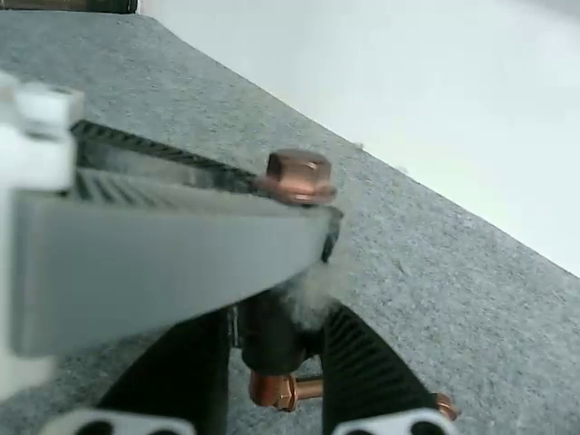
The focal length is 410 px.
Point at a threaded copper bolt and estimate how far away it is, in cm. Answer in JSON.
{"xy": [296, 177], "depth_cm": 9.6}
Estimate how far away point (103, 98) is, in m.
0.42
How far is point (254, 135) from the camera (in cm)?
45.4
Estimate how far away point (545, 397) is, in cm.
27.2
